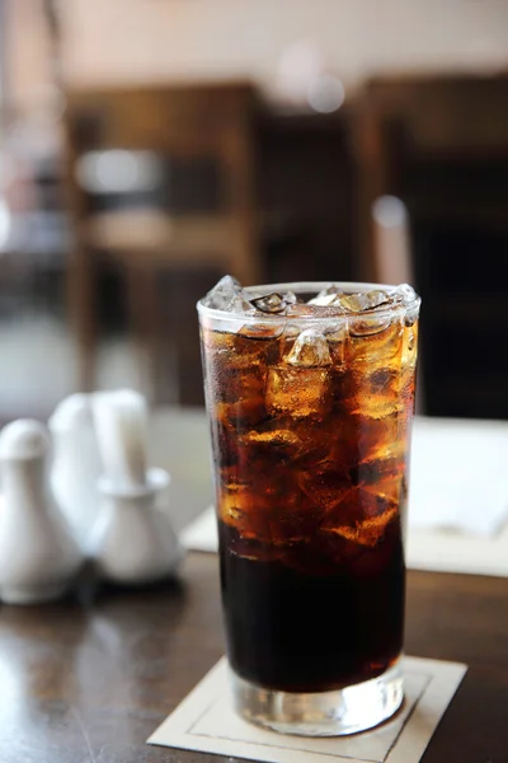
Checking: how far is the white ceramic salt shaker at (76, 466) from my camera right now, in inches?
That's 31.1 inches.
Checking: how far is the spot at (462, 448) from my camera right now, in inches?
That's 36.9 inches.
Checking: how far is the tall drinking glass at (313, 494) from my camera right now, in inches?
That's 24.0 inches.
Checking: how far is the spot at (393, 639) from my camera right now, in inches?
That's 24.9 inches.
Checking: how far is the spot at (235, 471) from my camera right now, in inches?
That's 24.5 inches.
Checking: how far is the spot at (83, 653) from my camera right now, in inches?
That's 27.0 inches.
